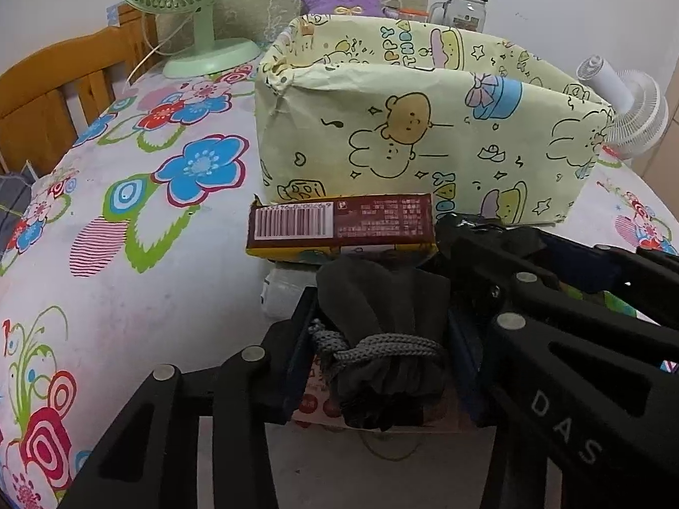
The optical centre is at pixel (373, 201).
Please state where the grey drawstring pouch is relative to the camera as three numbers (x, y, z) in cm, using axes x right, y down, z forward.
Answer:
(0.1, 3.4, 9.2)
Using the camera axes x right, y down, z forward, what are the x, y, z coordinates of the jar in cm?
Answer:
(14.8, -36.6, 41.6)
